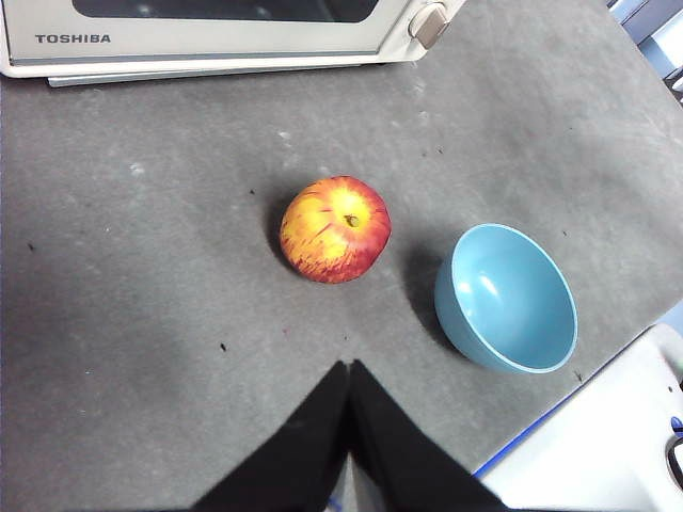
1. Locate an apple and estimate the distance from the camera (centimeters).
(336, 228), 31.6cm
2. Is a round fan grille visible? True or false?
False
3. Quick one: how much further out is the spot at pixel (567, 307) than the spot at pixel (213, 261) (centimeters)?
5.5
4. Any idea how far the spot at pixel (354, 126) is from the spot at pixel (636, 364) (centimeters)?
36.6
